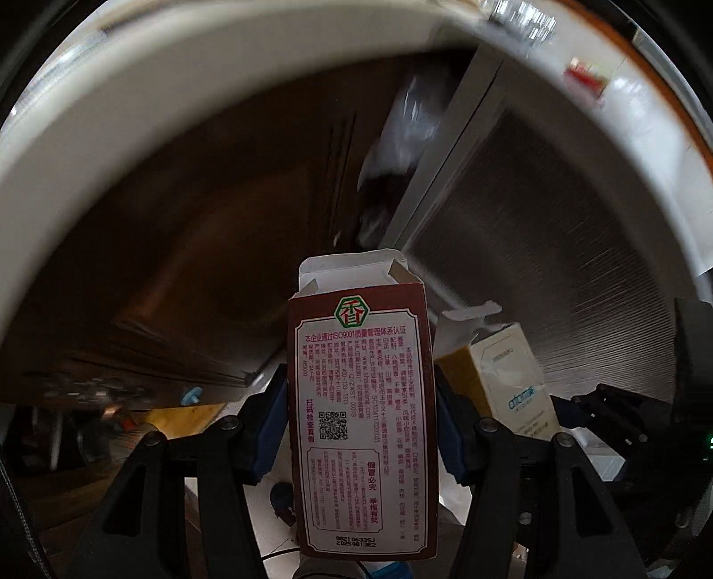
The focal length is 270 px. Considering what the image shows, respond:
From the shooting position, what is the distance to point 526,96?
4.78 inches

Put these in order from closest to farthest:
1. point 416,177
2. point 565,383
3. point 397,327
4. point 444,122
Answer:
point 397,327, point 444,122, point 416,177, point 565,383

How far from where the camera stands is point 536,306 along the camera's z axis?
0.875 feet

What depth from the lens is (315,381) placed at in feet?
0.31

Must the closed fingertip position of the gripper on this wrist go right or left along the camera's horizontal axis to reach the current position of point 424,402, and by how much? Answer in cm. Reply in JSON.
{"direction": "right", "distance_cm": 2.4}

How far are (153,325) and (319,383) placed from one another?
0.14m

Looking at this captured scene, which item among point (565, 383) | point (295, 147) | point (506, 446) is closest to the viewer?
point (506, 446)

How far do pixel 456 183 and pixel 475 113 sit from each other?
0.267ft

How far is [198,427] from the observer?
21.17 inches

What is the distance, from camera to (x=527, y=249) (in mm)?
229

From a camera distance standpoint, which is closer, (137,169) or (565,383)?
(137,169)

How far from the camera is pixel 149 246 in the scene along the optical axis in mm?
109

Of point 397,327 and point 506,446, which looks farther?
point 397,327

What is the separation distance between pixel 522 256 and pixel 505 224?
0.130ft

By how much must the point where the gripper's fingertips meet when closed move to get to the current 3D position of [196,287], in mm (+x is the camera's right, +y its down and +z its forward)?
(-115, -44, 47)

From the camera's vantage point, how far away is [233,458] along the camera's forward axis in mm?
63

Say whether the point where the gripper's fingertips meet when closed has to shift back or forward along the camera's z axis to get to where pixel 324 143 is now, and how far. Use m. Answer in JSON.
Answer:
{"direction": "forward", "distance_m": 0.043}

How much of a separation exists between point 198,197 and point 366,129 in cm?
14.5

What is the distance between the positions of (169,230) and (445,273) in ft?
1.02

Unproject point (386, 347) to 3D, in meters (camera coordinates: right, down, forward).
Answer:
(0.011, 0.016, 0.095)

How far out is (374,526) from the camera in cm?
7.3

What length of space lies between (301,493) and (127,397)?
19.5 cm

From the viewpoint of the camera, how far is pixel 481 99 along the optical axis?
0.15 meters

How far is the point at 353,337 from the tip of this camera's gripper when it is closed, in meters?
0.04

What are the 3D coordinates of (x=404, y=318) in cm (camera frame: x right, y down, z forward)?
(1.8, 0.7, 9.8)

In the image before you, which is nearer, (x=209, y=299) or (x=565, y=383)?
(x=209, y=299)

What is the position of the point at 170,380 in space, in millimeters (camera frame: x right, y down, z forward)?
(-185, 80, 224)
